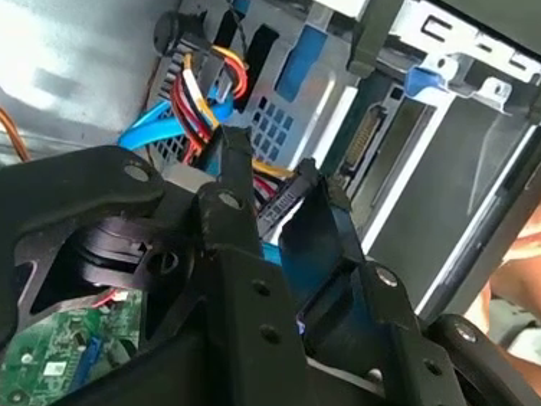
d(pixel (x=494, y=333), pixel (x=207, y=402)) (centimetres) = 272.3
camera depth of pixel (x=128, y=5) (centimetres) = 28.7
pixel (x=354, y=288) range from camera (centimetres) = 12.4
foreground pick, pixel (x=494, y=333) vs pixel (x=161, y=206) = pixel (x=161, y=206)
pixel (x=402, y=196) distance from viewpoint (centimetres) = 27.9
additional distance pixel (x=323, y=233) beyond pixel (x=207, y=402) (centimetres) = 7.1
